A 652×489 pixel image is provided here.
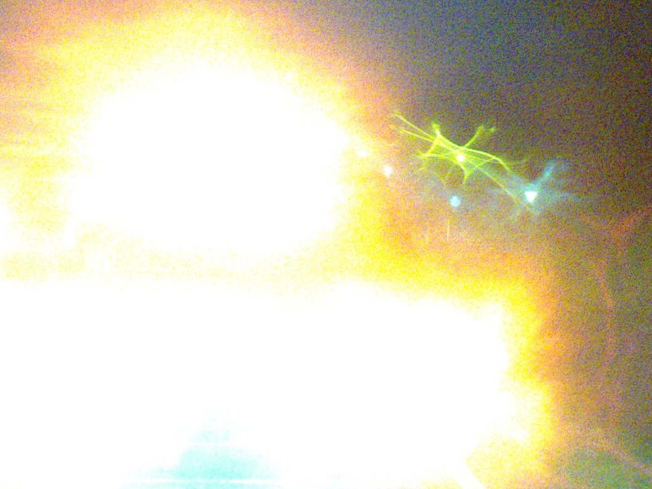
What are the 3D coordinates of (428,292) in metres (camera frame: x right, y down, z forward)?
(0.35, 0.16, 7.27)

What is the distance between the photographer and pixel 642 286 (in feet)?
118

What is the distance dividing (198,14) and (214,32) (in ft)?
0.27

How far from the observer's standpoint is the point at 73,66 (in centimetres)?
718

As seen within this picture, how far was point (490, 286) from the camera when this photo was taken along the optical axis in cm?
740

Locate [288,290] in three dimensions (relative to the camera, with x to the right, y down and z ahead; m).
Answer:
(-0.13, 0.15, 7.21)

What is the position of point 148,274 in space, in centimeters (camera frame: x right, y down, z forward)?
(-60, 10, 722)

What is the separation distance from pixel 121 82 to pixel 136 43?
142 millimetres

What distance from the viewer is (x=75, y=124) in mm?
7222

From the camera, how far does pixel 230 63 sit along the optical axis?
7.17m

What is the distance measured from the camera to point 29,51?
283 inches

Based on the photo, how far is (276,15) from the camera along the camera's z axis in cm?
731

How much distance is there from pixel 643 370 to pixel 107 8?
12.4 m

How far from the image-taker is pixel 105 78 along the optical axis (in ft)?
23.7

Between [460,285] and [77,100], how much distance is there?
56.9 inches

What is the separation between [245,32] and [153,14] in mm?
326

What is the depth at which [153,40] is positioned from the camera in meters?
7.22

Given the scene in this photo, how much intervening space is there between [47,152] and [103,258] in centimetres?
49
